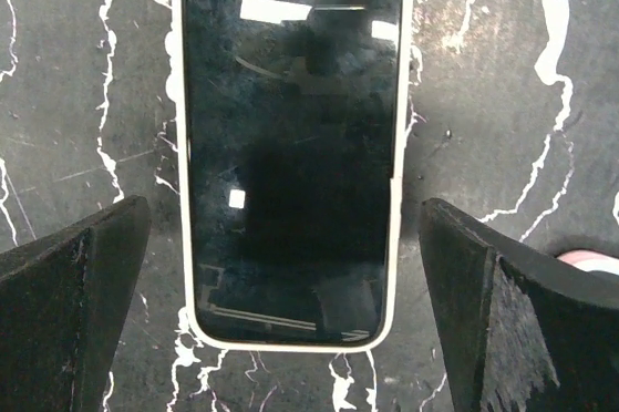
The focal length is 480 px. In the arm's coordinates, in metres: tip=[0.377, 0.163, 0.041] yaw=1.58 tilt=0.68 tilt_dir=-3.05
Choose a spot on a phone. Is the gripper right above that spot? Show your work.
Phone: at (289, 124)
Where the gripper would land: (286, 193)
Error right in the image ≈ 0.001 m
Error up in the image ≈ 0.024 m
Image right, in the arm's axes = (cos(yaw), sin(yaw)) = (cos(1.58), sin(1.58)) = (-0.009, 1.000)
Image up, in the arm's axes = (-sin(yaw), cos(yaw)) = (-1.000, -0.009)
Move = error right × image right + error up × image up = 0.001 × (-0.009, 1.000) + 0.024 × (-1.000, -0.009) = (-0.024, 0.001) m
Goal = tip + move = (0.377, 0.163) + (-0.024, 0.001) = (0.353, 0.164) m
Length of the move = √((-0.024)² + 0.001²) = 0.024 m
Lined up (within 0.02 m)? 0.024 ≥ 0.02, so no
